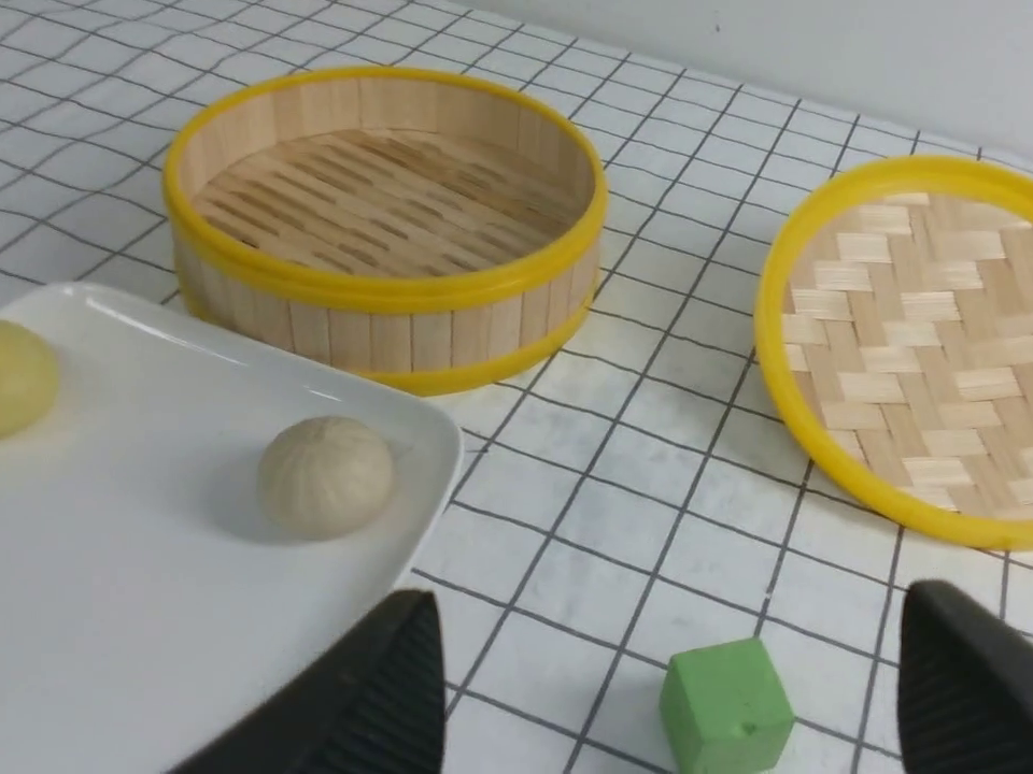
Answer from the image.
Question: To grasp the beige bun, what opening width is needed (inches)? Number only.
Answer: 2.1

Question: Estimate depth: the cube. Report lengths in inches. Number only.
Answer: 13.1

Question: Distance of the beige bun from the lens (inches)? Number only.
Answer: 15.0

